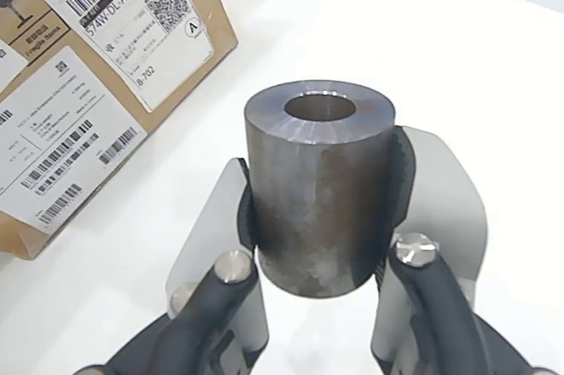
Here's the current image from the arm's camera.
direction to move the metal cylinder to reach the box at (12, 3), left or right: left
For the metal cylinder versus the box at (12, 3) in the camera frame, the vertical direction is down.
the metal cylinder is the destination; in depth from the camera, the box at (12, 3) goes closer
